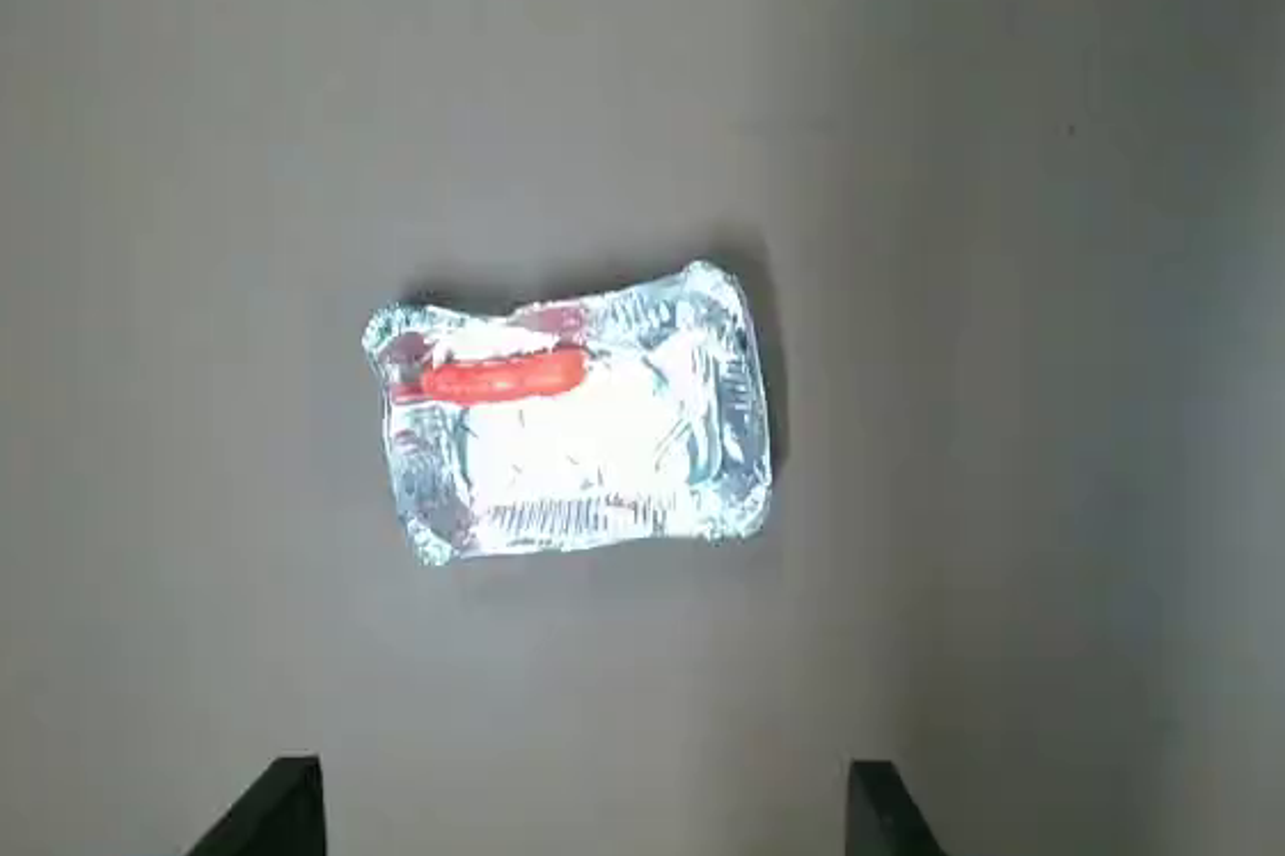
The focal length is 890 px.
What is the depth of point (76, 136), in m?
0.53
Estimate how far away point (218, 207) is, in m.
0.54
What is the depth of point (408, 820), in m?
0.63
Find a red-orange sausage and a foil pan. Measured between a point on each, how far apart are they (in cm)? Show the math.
Red-orange sausage: pixel (546, 371), depth ≈ 52.4 cm
Foil pan: pixel (601, 417), depth ≈ 53.4 cm
Offset across the image ≈ 4.1 cm
Depth offset = 53.4 - 52.4 = 1.0 cm
Straight-line distance = sqrt(offset across the image^2 + depth offset^2) = sqrt(4.1^2 + 1.0^2) = 4.2 cm
